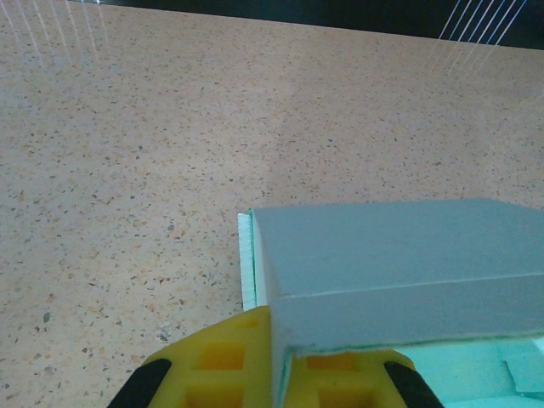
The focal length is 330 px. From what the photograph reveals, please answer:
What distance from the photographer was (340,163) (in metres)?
0.298

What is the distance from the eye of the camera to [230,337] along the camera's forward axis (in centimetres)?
7.2

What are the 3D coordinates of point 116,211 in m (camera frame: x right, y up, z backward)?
(-0.108, -0.005, -0.229)

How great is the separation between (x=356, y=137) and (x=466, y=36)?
37.5 centimetres

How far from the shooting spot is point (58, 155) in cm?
25.1

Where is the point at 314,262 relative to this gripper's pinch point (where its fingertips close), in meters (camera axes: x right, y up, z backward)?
(0.012, 0.016, -0.009)

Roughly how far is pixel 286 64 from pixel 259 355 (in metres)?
0.384

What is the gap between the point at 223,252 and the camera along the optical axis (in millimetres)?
222

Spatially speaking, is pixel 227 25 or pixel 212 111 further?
pixel 227 25

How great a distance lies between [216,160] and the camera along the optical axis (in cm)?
27.6

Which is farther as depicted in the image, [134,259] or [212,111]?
[212,111]

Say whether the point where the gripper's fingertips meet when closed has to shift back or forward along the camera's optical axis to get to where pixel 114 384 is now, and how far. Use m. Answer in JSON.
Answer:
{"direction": "forward", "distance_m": 0.072}

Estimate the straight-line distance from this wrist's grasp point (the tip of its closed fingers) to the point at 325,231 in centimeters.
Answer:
5.6

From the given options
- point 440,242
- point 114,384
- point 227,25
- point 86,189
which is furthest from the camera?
point 227,25

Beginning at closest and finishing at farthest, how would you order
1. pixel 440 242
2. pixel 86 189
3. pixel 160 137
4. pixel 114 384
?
pixel 440 242, pixel 114 384, pixel 86 189, pixel 160 137

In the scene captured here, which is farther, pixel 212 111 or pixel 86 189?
pixel 212 111

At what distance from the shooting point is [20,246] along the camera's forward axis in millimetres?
202

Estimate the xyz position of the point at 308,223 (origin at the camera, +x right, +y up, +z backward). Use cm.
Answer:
(1.7, -0.9, -15.8)

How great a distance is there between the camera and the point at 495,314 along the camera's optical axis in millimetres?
65

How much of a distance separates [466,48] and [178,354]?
0.626m

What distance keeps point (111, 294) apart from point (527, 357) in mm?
235

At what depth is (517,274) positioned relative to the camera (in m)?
0.083

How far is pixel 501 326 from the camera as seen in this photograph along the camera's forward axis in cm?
6.1

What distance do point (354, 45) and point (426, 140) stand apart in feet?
0.656

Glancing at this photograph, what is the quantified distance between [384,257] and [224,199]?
0.167m

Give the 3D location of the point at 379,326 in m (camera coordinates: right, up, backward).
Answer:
(0.021, -0.024, -0.063)

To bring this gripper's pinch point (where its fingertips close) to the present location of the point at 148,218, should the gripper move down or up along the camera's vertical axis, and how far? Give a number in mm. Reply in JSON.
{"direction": "up", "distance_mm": 24}
